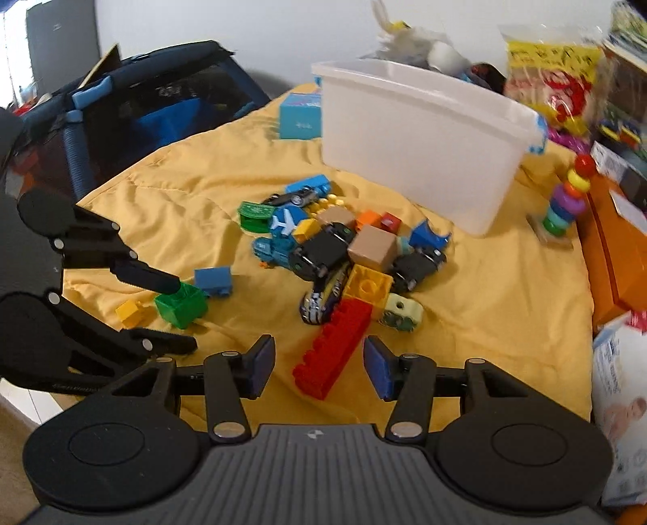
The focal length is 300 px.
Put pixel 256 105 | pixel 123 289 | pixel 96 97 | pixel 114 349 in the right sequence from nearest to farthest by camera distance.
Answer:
pixel 114 349, pixel 123 289, pixel 96 97, pixel 256 105

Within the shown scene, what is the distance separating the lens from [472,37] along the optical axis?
1.764ft

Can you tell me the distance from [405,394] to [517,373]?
185 mm

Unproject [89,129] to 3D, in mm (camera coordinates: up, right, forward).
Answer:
(266, -440, 409)

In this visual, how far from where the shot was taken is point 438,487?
0.121 feet

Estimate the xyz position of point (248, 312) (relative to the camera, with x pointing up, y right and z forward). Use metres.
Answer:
(-0.036, -0.057, 0.238)

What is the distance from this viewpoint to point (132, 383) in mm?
68

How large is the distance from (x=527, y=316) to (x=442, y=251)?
4.31 inches

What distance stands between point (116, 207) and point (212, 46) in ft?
2.056

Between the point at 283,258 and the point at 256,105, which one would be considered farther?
the point at 256,105

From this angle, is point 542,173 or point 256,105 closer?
point 542,173

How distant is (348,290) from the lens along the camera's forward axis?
232mm

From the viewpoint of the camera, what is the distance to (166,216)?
0.305 m

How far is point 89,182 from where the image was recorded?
1.351 feet

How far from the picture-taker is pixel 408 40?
556 mm

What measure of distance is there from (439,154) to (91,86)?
24.40 inches

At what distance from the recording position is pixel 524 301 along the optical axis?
0.240 meters

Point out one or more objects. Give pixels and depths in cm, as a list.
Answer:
- long red brick (336, 351): 19.2 cm
- white bin (417, 141): 29.1 cm
- green brick (182, 305): 21.4 cm
- small yellow brick (130, 313): 21.5 cm
- dark blue playpen (162, 109): 64.0 cm
